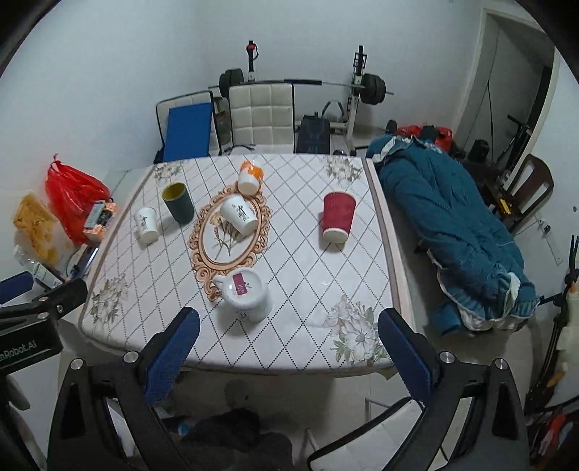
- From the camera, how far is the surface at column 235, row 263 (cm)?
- 52.7 cm
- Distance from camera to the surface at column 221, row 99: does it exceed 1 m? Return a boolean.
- True
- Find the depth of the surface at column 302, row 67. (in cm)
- 169.4 cm
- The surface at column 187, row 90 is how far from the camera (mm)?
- 1399 mm
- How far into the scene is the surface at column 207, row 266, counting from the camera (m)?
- 0.521 m
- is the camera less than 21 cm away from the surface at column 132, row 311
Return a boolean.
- False
